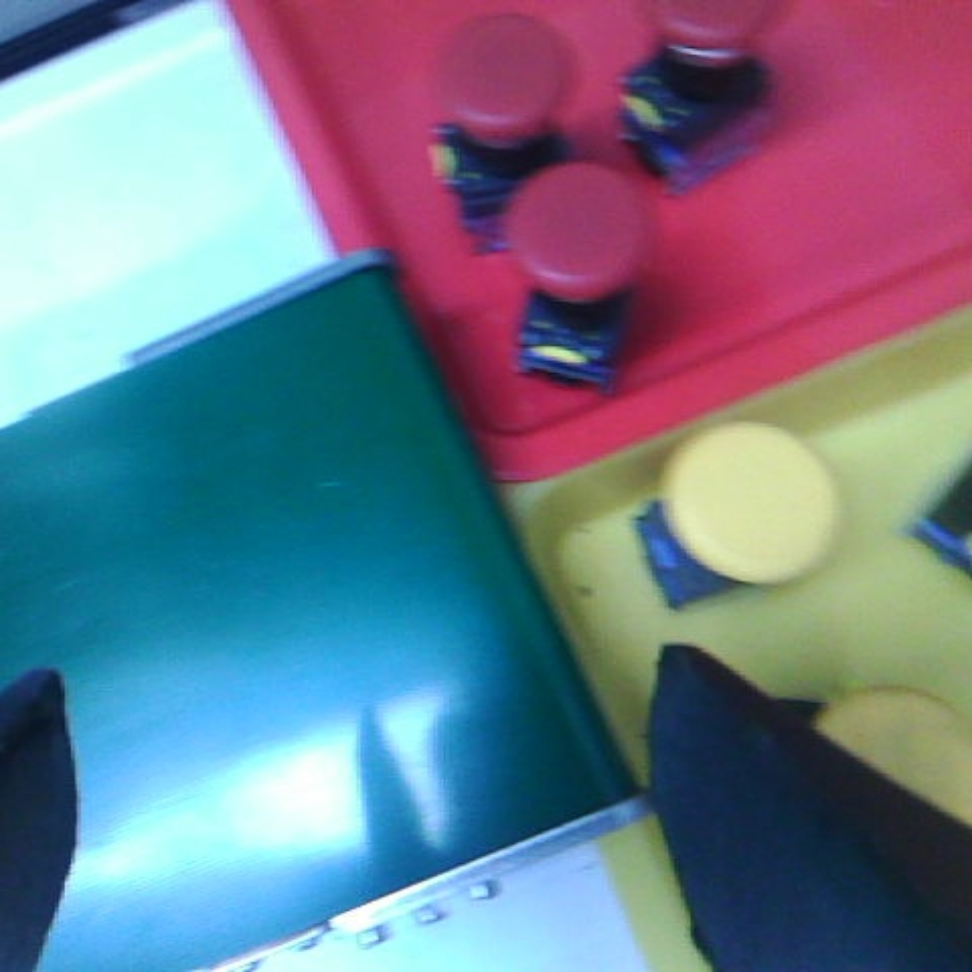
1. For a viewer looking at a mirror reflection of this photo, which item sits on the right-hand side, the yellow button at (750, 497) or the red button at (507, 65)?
The red button.
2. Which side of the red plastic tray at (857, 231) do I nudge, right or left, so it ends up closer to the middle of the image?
Right.
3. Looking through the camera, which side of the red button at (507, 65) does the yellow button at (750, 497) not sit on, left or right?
Left.
